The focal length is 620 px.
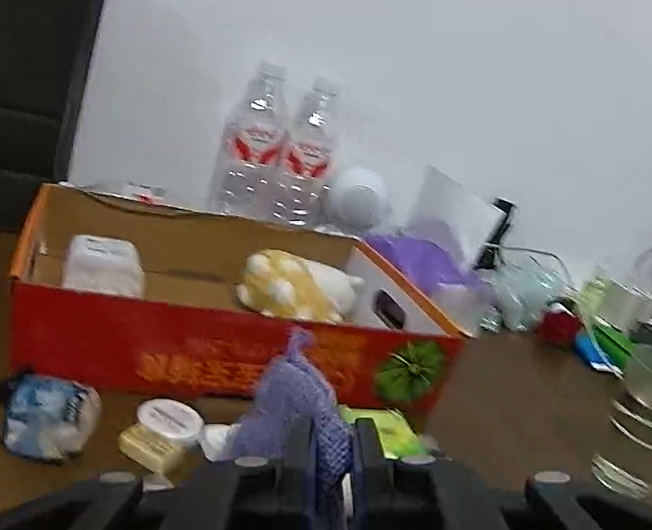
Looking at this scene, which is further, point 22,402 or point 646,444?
point 646,444

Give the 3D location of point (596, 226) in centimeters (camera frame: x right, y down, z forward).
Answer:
(43.5, -6.4, 93.2)

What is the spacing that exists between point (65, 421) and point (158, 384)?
91 mm

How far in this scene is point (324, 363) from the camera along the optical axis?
0.429 metres

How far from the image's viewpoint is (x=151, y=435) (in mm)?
344

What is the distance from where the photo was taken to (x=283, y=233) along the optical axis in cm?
62.9

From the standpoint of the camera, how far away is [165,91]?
0.704 meters

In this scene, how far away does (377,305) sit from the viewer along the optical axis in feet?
1.966

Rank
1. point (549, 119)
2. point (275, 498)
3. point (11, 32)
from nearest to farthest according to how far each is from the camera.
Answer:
1. point (275, 498)
2. point (11, 32)
3. point (549, 119)

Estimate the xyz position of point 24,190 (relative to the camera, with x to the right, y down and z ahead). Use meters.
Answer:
(-0.309, -0.077, 0.580)

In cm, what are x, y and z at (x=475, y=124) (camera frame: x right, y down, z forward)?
(20.5, -19.4, 82.1)

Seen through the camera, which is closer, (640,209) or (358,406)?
(358,406)

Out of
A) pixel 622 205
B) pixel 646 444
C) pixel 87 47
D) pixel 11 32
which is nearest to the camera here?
pixel 646 444

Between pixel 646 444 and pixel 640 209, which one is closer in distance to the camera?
pixel 646 444

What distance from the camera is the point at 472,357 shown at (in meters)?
0.632

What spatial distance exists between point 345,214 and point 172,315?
400 mm

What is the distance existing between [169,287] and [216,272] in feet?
0.191

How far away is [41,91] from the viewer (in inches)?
21.80

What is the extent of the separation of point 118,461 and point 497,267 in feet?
2.006

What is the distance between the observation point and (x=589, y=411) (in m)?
0.579

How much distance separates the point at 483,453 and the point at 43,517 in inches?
16.55

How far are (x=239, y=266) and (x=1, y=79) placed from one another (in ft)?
1.029

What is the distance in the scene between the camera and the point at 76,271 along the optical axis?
0.473m
